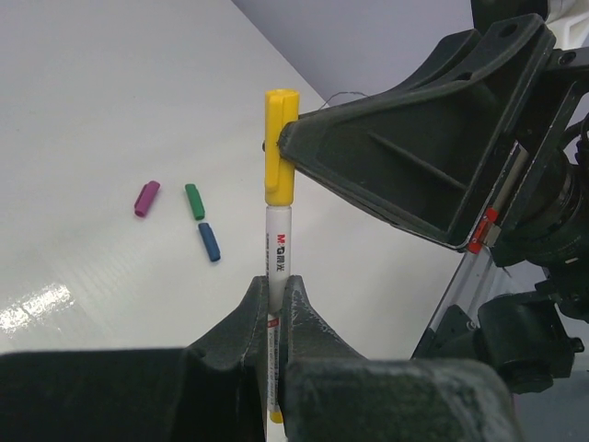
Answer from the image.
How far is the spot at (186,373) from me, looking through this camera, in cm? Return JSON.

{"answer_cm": 3.9}

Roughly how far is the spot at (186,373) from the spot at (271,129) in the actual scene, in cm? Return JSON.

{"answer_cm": 9.9}

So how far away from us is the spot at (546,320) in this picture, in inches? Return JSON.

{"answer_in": 13.2}

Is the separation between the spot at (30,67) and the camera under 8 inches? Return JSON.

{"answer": false}

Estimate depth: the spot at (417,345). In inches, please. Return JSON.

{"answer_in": 17.4}

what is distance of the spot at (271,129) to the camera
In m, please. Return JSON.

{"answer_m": 0.125}

